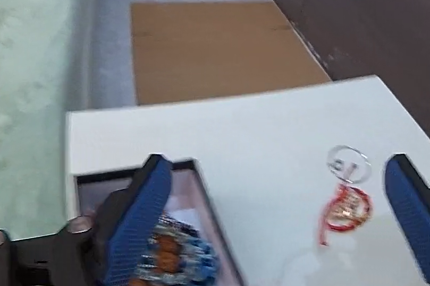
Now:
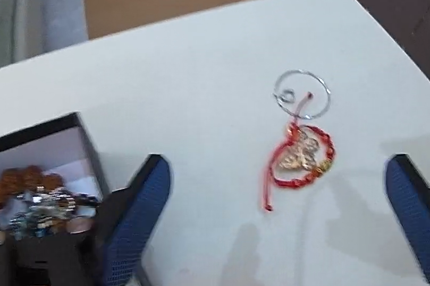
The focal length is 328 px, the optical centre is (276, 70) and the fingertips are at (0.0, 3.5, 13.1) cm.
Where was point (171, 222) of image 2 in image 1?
[249, 248]
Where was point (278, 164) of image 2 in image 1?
[330, 213]
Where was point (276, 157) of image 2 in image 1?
[329, 208]
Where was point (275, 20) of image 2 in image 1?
[328, 106]
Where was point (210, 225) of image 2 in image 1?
[279, 253]
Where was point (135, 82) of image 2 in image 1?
[220, 142]
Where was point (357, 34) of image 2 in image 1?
[392, 121]
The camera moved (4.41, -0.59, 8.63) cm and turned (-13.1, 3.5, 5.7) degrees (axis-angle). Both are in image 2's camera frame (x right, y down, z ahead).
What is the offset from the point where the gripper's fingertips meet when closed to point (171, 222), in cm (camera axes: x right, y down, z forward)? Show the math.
In image 1: (249, 248)
Lens distortion: too large to triangulate
Estimated depth: about 20.1 cm
Right of the camera: about -7.2 cm
Down from the camera: about 10.5 cm
Offset = (right, down, depth) - fingertips = (-7.2, 10.5, 20.1) - (0.0, 3.5, 13.1) = (-7.2, 7.0, 7.0) cm
If I closed now, would that point be between the fingertips? no
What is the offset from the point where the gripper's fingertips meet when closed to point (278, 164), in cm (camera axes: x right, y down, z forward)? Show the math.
In image 1: (330, 213)
Lens distortion: too large to triangulate
Estimated depth: about 24.6 cm
Right of the camera: about 0.2 cm
Down from the camera: about 7.3 cm
Offset = (right, down, depth) - fingertips = (0.2, 7.3, 24.6) - (0.0, 3.5, 13.1) = (0.2, 3.8, 11.5) cm
If I closed now, would that point be between the fingertips? no
